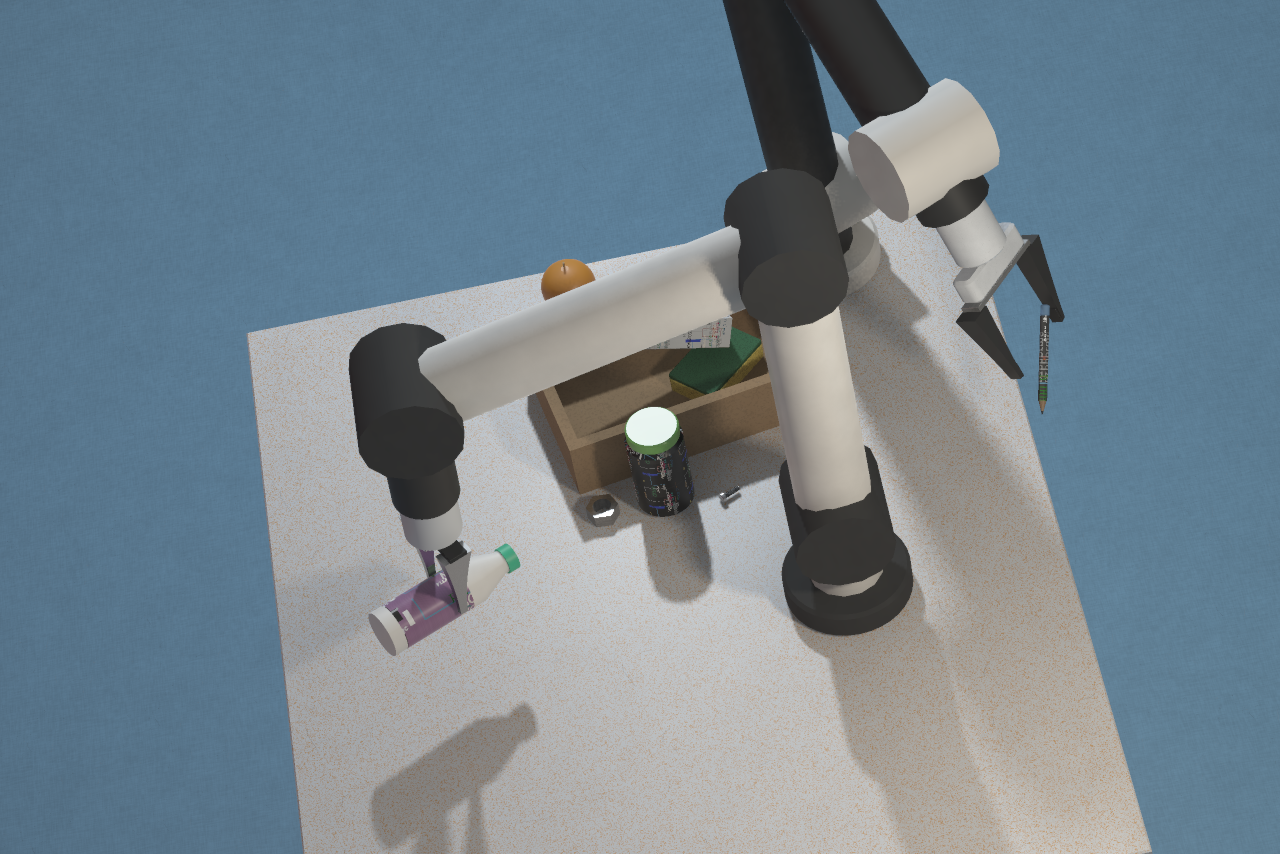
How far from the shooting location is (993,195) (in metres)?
5.951

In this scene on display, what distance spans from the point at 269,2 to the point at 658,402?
2056mm

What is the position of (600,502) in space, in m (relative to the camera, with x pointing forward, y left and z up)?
(4.511, 0.044, -0.084)

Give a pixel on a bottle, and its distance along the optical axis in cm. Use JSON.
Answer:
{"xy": [437, 601], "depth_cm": 428.0}

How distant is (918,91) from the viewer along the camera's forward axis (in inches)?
163.68

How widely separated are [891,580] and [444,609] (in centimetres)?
48.3

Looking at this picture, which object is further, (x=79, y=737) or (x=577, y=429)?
(x=79, y=737)

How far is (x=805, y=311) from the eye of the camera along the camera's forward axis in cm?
398.4

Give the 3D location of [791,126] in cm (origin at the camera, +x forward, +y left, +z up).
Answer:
(453.1, -17.0, 33.7)

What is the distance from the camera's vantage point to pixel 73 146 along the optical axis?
6.302m

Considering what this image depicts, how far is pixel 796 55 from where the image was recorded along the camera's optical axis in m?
4.481

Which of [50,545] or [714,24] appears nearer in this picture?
[50,545]

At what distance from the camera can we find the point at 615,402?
15.153ft

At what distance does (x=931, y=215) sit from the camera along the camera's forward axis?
4174 mm

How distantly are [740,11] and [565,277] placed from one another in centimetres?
42.4

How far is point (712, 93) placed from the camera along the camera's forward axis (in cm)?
617.9

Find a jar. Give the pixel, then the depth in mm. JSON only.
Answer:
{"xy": [658, 462], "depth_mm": 4422}

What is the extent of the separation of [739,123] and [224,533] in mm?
1040

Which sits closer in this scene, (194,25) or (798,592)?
(798,592)
